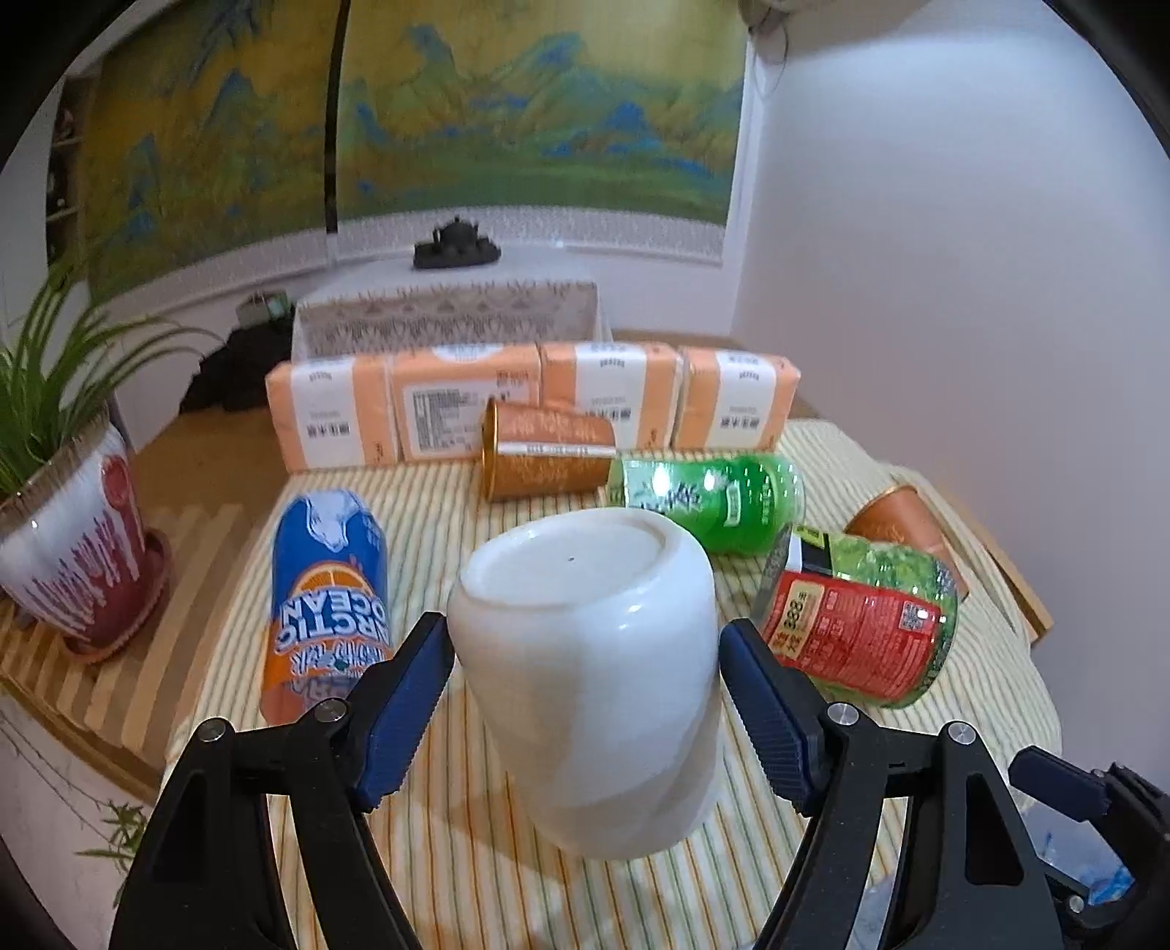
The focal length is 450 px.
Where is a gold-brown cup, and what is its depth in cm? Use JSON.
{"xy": [534, 450], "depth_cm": 28.7}
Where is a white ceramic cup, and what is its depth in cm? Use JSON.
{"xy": [583, 621], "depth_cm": 8.7}
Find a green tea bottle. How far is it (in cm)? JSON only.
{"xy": [733, 503], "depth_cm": 25.5}
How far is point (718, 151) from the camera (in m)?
1.280
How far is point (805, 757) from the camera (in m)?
0.066
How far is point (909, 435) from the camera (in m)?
0.909
